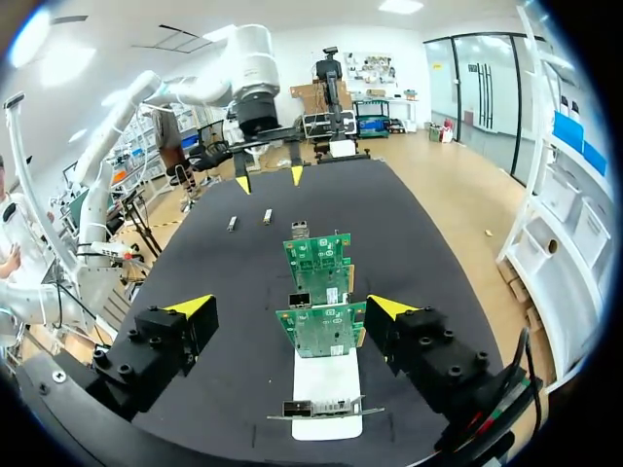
[request] How far is the spot at pixel <424, 167> from where the picture was taken, in centimeters? Tell me briefly.
[reply] From the lens, the spot at pixel <424, 167> is about 213cm away.
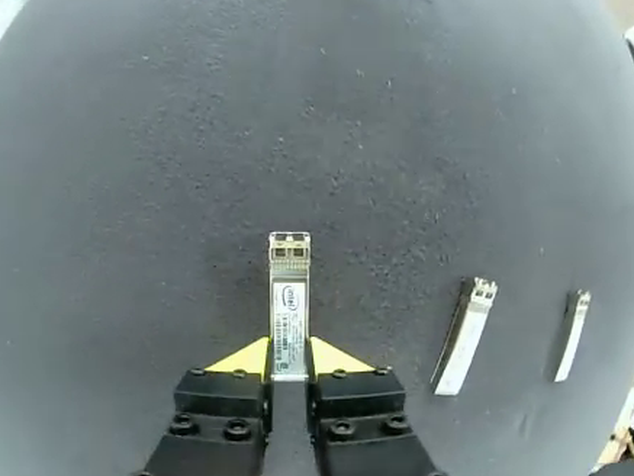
[request] How far is the module located at <287, 292> from where the picture was taken, in centimeters? Tell me briefly.
[reply] From the lens, the module located at <287, 292> is about 10cm away.
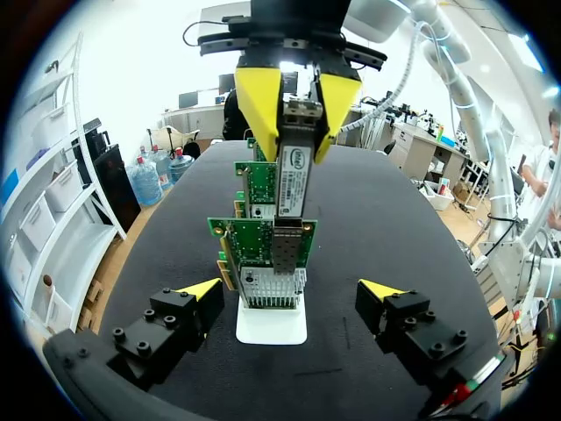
[request] How far is the silver optical module located at <294, 171> from where the picture was taken, in centimeters? Tell me briefly.
[reply] From the lens, the silver optical module located at <294, 171> is about 9cm away.
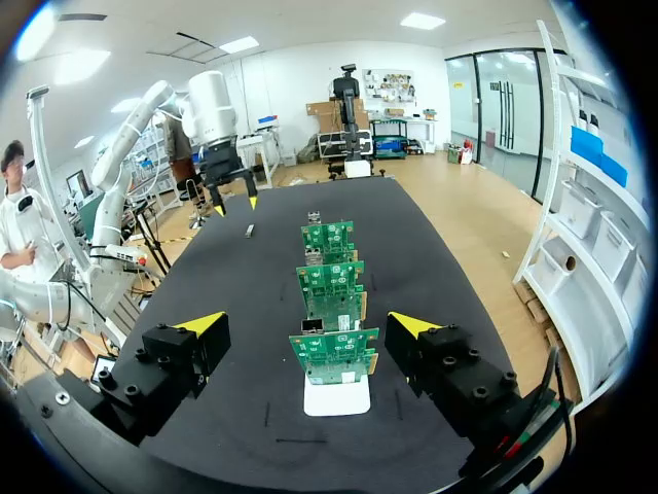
[request] How far is the module located at <249, 232> from where the picture was taken, in centimeters? Tell me briefly.
[reply] From the lens, the module located at <249, 232> is about 57cm away.
